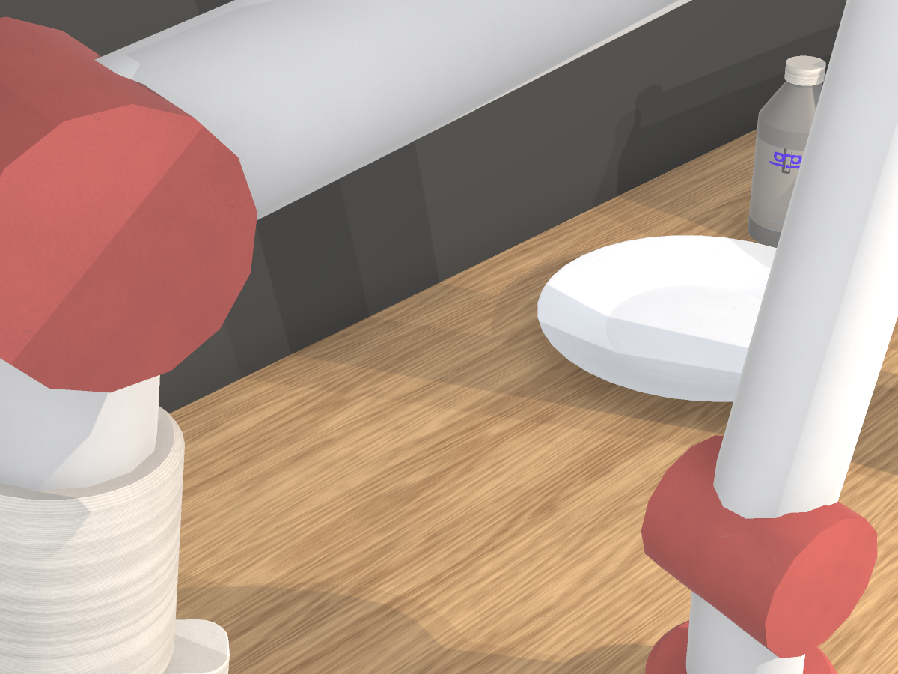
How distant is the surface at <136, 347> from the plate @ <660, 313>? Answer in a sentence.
Measured in 3D, the distance from the plate @ <660, 313> to the surface at <136, 347> is 74.1cm.
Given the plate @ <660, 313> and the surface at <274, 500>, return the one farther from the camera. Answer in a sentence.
Of the plate @ <660, 313> and the surface at <274, 500>, the one sitting further away is the plate @ <660, 313>.
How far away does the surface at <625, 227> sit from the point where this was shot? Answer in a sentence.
The estimated depth of the surface at <625, 227> from the camera is 117.3cm.
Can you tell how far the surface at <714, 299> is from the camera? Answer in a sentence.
The z-distance from the camera to the surface at <714, 299> is 105.9cm.
